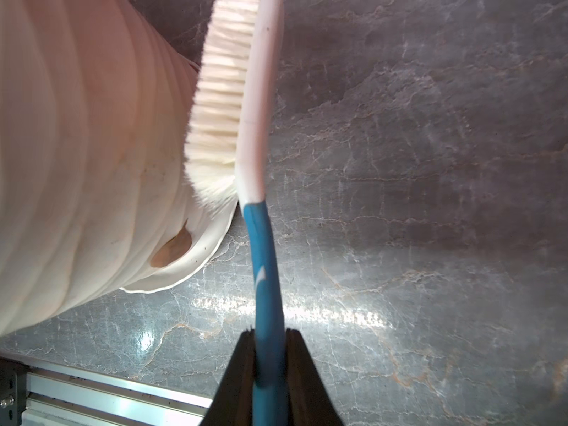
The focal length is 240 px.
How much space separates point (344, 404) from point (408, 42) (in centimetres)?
28.3

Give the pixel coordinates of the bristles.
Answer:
[223,110]

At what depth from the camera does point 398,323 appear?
0.20 meters

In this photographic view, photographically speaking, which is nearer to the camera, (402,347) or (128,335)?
(402,347)

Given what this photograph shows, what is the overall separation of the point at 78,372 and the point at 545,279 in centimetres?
44.8

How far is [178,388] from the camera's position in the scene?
0.781 ft

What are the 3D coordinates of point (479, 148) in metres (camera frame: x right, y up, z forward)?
(0.146, 0.045, 0.189)

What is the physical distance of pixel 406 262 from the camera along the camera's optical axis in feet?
0.65

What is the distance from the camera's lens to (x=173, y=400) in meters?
0.24

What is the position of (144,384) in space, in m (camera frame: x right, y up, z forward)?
(-0.149, -0.170, 0.246)

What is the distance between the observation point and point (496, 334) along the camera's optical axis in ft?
0.62

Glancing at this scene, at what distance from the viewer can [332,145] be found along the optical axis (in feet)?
0.68

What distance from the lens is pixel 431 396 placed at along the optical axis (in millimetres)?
197

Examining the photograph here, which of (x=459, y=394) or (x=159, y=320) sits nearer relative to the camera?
(x=459, y=394)

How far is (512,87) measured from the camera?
18.5cm

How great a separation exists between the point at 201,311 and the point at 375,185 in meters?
0.19

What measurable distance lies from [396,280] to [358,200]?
0.222 ft
